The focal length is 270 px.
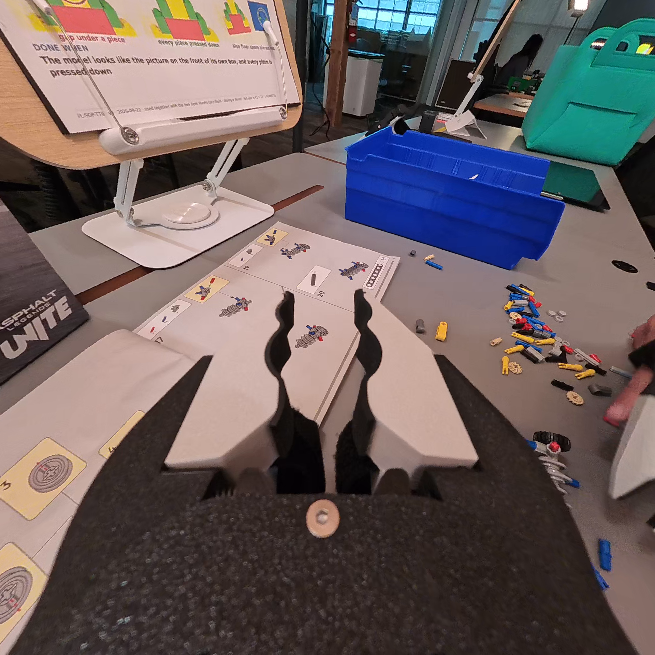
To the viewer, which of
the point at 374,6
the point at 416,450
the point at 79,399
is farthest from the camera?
the point at 374,6

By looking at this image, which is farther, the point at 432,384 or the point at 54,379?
the point at 54,379

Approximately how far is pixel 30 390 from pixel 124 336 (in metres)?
0.07

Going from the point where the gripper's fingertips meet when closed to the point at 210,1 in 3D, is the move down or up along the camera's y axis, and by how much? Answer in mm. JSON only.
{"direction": "up", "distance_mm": 304}

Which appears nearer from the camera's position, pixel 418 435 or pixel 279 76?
pixel 418 435

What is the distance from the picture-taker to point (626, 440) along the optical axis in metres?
0.17

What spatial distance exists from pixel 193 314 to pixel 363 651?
27.7 cm

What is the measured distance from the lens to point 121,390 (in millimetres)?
205

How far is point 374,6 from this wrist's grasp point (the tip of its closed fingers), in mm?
7448

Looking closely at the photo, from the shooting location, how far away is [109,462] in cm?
6.2

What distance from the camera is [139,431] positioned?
69 mm

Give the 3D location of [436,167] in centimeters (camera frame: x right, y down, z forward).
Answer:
(20.5, -30.0, 51.5)

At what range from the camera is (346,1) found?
3.07 metres

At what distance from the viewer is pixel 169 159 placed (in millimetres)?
1355

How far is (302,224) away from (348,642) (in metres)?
0.45

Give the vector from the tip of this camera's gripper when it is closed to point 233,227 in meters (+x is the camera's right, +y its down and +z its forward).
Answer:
(-0.136, -0.131, 0.246)

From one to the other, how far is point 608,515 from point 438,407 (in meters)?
0.22

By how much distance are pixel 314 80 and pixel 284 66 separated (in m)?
6.24

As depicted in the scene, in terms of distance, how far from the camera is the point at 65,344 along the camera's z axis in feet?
0.78

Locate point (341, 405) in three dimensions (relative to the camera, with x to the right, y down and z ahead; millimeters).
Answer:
(11, 64, 225)

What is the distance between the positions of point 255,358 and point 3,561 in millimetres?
186

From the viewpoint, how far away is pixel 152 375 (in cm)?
21.5

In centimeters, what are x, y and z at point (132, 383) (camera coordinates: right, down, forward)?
(-14.9, 4.3, 21.0)

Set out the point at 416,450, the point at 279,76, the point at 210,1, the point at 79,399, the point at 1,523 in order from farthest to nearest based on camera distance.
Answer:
1. the point at 279,76
2. the point at 210,1
3. the point at 79,399
4. the point at 1,523
5. the point at 416,450

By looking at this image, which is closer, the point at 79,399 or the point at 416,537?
the point at 416,537

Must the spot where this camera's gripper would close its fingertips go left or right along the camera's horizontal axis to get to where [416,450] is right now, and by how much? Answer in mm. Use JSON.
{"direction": "right", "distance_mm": 21}

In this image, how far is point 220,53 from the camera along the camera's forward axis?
11.11 inches
